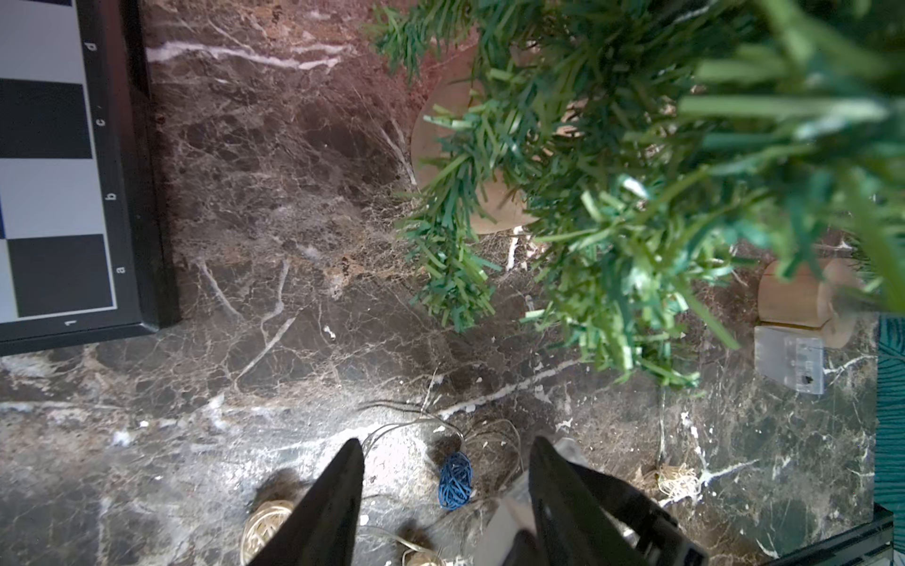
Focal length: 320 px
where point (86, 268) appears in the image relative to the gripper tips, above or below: above
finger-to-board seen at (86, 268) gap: 17.6 cm
